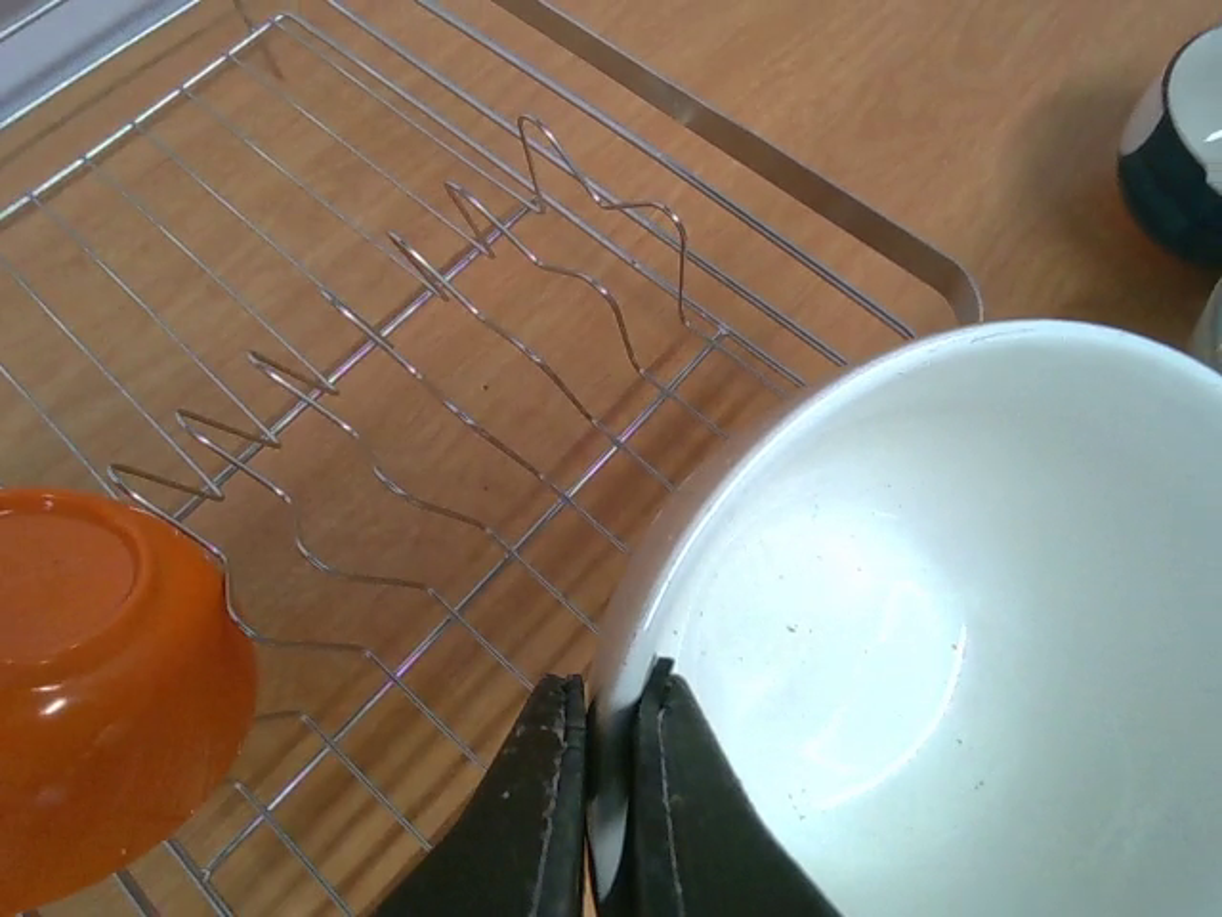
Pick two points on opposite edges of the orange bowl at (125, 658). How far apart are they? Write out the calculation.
True size: about 9.3 cm
Edge pixels: (127, 505), (127, 862)
Size in the image = 862 - 505 = 357 px
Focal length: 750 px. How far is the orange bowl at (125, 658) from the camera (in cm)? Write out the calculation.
Depth = focal length * true size / size in the image = 750 * 9.3 / 357 = 19.5 cm
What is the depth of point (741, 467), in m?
0.088
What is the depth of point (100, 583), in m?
0.187
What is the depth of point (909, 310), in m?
0.345
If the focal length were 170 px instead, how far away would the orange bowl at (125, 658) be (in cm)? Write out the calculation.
Depth = focal length * true size / size in the image = 170 * 9.3 / 357 = 4.4 cm
